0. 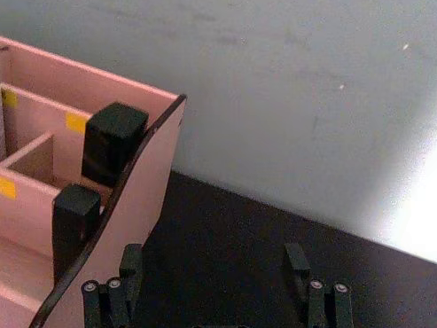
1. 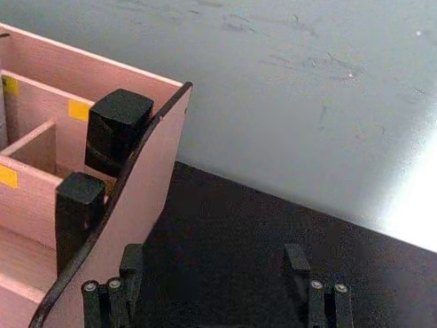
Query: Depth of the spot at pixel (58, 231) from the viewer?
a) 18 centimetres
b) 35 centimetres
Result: a) 18 centimetres
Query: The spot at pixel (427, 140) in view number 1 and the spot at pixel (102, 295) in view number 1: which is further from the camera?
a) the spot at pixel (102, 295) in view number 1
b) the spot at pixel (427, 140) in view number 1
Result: b) the spot at pixel (427, 140) in view number 1
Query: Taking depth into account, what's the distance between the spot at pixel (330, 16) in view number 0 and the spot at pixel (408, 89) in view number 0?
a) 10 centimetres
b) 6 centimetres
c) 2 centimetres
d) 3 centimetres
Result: a) 10 centimetres
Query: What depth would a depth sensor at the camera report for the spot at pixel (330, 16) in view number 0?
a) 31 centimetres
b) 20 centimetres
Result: a) 31 centimetres
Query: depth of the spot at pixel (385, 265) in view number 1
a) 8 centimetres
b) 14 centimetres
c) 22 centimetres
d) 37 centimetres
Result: d) 37 centimetres
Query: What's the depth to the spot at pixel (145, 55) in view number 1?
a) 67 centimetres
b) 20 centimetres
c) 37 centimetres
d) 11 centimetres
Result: c) 37 centimetres
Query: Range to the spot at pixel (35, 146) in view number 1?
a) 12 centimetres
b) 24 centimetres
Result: b) 24 centimetres
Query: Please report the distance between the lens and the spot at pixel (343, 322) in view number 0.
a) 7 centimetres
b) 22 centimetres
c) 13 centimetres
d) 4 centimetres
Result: c) 13 centimetres
